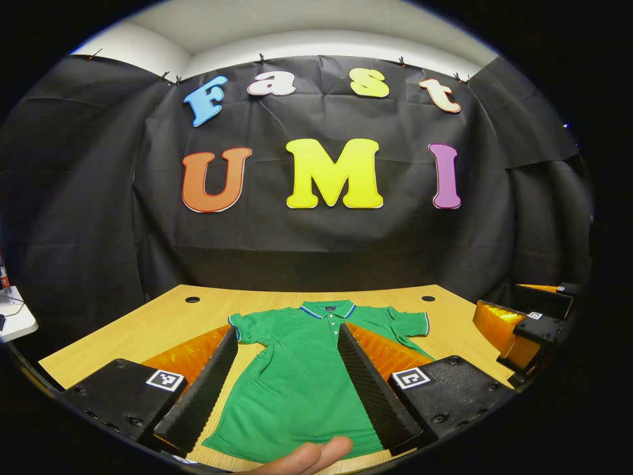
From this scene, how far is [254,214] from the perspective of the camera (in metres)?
0.71

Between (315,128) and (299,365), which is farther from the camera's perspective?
(315,128)

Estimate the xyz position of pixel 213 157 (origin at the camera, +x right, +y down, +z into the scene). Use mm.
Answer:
(-397, -369, 712)

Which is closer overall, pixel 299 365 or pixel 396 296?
pixel 299 365

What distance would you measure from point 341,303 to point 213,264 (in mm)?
473

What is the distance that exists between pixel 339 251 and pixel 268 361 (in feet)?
1.51

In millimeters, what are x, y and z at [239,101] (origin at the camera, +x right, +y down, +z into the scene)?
(-322, -706, 715)

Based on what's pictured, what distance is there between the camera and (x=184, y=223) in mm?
690

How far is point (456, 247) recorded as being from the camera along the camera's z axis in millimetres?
702

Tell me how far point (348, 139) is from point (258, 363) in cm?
82.3

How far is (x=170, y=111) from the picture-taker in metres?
0.67

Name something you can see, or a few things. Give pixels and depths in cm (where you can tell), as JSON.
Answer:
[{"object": "green polo shirt", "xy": [303, 389], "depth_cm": 26.5}, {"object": "small white desk", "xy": [12, 316]}, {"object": "wooden table", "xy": [161, 326], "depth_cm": 38.3}]

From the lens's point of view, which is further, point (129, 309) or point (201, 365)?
point (129, 309)

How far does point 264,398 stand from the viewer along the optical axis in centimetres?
23.3

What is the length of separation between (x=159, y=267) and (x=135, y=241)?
0.18 m

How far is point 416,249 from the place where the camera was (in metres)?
0.73

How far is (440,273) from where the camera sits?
2.420 feet

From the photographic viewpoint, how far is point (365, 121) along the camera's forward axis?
0.72 metres
